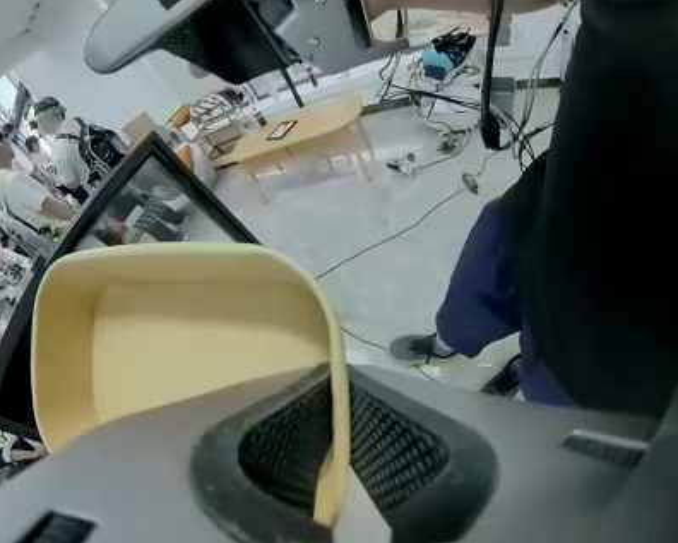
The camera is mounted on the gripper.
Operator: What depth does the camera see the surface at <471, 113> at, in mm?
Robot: 1331
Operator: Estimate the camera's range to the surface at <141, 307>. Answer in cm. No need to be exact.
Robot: 15
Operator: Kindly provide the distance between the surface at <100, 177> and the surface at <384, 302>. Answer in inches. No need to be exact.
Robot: 72
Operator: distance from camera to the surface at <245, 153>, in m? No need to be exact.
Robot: 1.52
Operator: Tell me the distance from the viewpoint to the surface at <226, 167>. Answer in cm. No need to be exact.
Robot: 247
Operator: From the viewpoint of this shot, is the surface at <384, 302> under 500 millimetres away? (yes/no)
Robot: no
